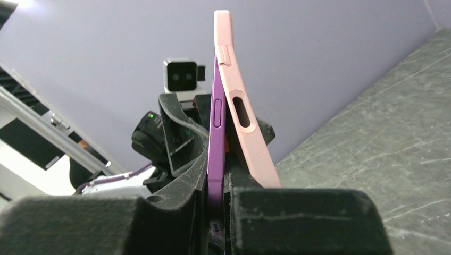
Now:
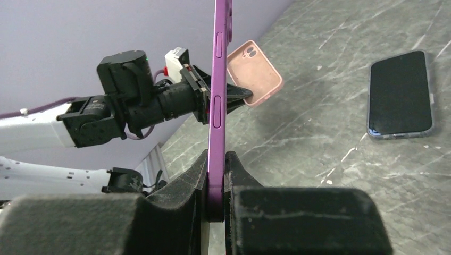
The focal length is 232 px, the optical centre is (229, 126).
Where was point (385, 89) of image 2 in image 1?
out of view
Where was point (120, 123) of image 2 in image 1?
moved
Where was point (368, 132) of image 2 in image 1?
out of view
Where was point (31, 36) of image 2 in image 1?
[160, 80]
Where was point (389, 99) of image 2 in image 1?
out of view
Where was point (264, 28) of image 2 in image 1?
[380, 72]
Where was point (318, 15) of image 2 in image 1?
out of view
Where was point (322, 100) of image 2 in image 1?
out of view
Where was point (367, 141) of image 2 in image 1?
out of view
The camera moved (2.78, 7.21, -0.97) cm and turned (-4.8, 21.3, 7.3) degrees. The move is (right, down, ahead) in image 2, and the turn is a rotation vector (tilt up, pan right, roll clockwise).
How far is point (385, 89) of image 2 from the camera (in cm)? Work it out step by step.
In image 1: out of view, so can't triangulate
Depth ≈ 34.4 cm
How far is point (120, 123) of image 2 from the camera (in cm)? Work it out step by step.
In image 1: it moved, so can't triangulate
Depth ≈ 35.2 cm
